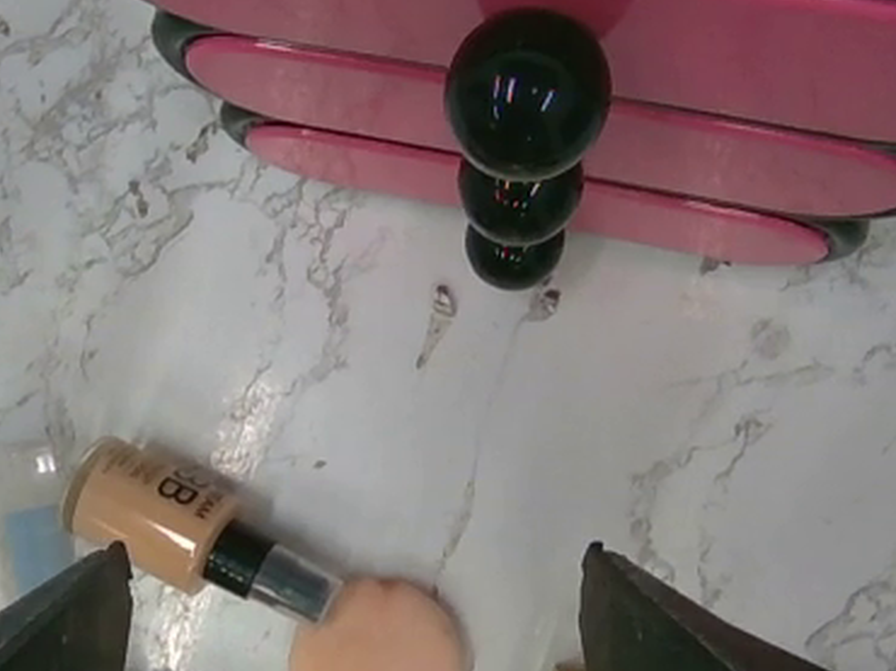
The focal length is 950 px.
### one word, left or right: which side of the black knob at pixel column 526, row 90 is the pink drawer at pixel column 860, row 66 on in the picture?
Right

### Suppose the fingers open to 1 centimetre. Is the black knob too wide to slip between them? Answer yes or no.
Yes

